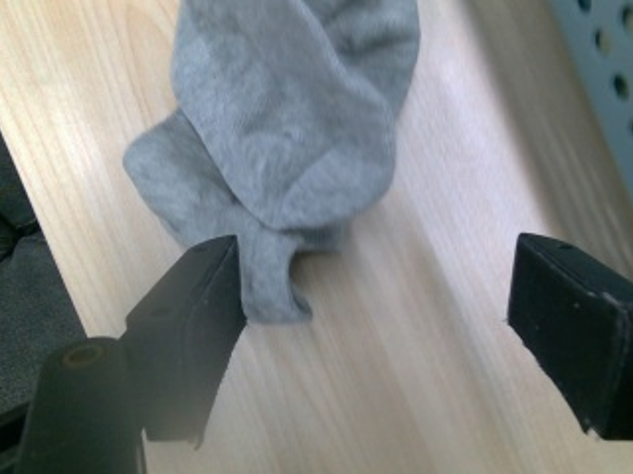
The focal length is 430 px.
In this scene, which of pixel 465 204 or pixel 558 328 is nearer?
pixel 558 328

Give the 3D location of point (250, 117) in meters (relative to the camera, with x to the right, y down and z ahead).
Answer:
(-0.022, -0.041, 0.149)

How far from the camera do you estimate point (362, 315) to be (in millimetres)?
164

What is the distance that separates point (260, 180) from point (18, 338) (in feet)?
0.737

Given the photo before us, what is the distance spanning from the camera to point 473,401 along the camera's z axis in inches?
6.30

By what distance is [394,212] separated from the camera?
16.1cm

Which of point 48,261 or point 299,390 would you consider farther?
point 48,261

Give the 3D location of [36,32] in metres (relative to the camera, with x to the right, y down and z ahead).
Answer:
(-0.112, -0.082, 0.177)

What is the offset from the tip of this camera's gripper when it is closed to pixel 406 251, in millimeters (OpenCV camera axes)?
(20, -1, 49)

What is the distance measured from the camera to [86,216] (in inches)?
6.95

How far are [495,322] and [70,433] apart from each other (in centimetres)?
14.3

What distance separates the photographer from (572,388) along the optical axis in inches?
2.93

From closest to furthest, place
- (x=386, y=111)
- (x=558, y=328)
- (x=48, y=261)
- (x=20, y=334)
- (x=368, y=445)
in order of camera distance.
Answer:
(x=558, y=328) → (x=386, y=111) → (x=368, y=445) → (x=20, y=334) → (x=48, y=261)

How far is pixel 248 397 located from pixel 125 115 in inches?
4.80

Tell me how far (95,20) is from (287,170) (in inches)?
4.11

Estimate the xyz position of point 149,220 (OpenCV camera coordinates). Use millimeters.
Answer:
(-66, -7, 173)

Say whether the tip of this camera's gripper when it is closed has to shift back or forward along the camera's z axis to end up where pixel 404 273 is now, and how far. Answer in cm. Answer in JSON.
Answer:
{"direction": "forward", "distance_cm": 5.0}

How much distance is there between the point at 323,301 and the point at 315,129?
65mm

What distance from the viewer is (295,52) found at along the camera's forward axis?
13.9 centimetres

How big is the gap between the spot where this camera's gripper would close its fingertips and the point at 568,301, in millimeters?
48

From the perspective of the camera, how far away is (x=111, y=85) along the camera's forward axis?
174 mm

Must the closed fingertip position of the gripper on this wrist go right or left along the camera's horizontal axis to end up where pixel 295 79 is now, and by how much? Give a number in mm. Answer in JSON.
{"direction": "left", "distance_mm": 21}

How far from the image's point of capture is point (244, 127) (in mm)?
149

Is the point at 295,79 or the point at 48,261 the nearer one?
the point at 295,79

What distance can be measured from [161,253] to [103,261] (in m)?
0.024

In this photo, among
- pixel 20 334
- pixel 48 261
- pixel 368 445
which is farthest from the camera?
pixel 48 261

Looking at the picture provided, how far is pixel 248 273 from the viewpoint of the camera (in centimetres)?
13.5
